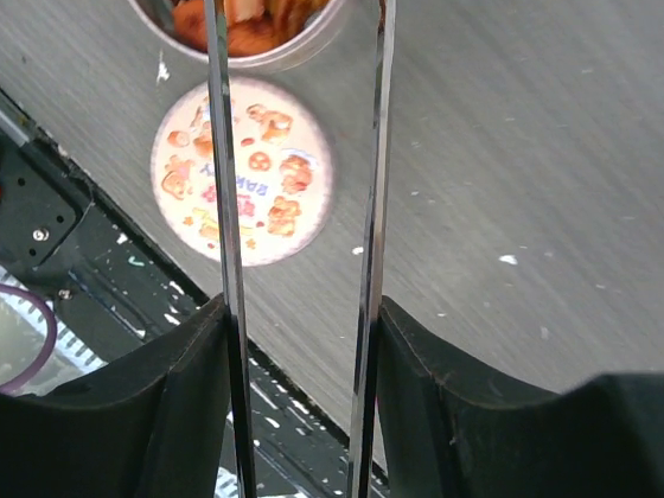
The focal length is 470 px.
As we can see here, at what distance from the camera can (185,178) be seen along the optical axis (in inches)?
12.90

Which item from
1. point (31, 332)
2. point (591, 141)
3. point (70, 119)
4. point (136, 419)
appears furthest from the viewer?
point (31, 332)

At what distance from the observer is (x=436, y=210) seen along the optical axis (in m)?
0.33

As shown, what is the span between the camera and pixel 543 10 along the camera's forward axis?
0.29 meters

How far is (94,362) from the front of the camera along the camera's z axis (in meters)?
0.39

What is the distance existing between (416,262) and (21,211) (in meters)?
0.31

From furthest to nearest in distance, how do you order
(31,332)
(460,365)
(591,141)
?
(31,332) > (591,141) > (460,365)

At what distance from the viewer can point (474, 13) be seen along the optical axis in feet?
0.97

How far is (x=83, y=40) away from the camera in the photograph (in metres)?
0.32

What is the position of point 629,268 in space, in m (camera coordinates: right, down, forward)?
(0.208, 0.014, 0.334)

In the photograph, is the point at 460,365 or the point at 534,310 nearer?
the point at 460,365

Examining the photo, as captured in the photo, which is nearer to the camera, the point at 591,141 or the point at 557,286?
the point at 591,141

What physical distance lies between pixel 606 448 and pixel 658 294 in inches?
14.42

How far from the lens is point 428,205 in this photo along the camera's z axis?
1.094 ft

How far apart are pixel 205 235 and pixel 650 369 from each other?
0.34 m

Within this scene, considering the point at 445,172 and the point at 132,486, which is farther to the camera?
the point at 445,172

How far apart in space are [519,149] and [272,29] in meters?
0.18

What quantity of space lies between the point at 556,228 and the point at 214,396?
0.955 ft

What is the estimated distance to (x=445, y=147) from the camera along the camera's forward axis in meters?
0.32

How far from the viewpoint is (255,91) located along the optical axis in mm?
308

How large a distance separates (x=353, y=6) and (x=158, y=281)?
24.8cm

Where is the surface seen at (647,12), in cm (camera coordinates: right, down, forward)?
(19.1, -14.4, 28.9)

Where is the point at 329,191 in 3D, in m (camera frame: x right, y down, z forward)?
(-0.002, -0.040, 0.326)
